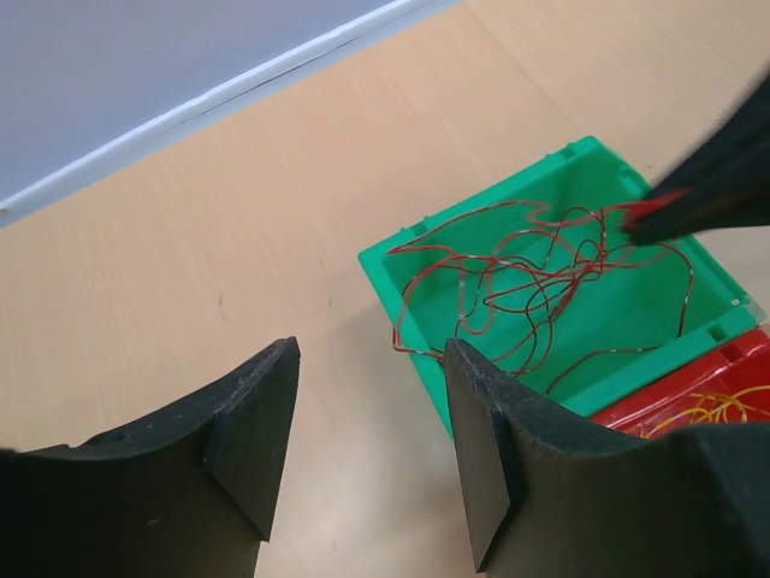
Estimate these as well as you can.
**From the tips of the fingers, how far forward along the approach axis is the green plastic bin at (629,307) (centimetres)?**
about 9.3 centimetres

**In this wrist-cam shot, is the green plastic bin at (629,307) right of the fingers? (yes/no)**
yes

